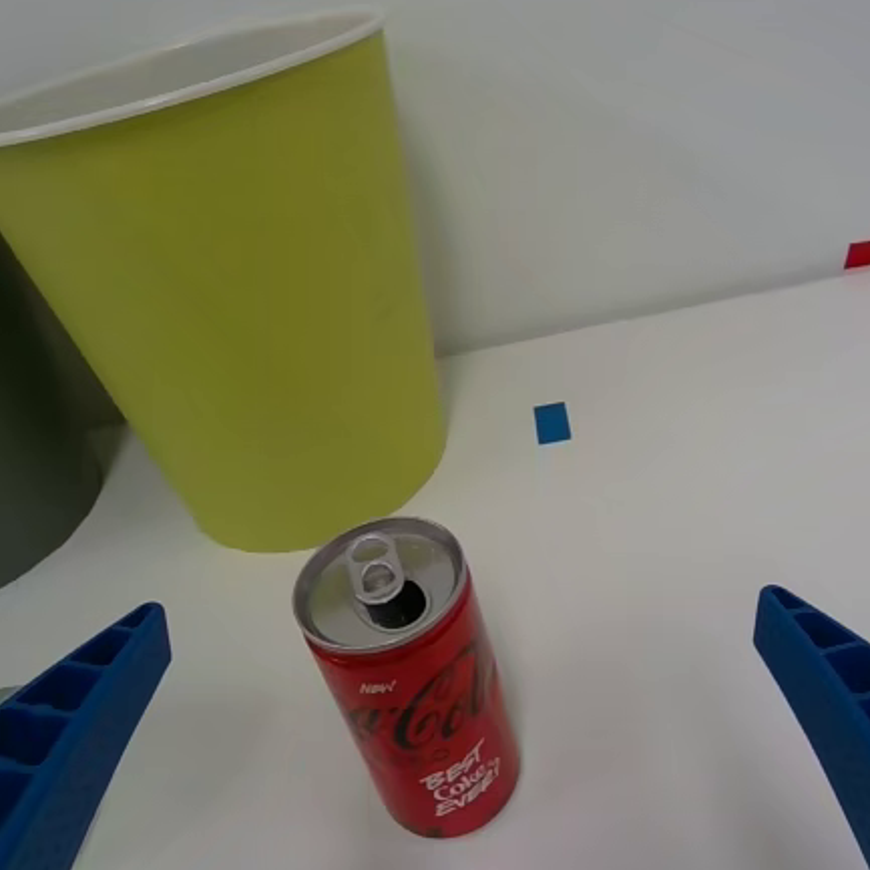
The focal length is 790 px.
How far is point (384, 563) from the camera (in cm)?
23.7
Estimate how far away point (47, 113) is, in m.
0.399
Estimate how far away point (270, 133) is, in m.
0.293
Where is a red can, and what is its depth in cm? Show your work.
Pixel: (410, 676)
Opposite edges: (343, 712), (490, 646)
Size in pixels = sqrt((490 - 343)**2 + (712 - 646)**2) = 161 px
True size ~ 4.8 cm
Depth = focal length * true size / size in pixels = 790 * 4.8 / 161 = 23.6 cm
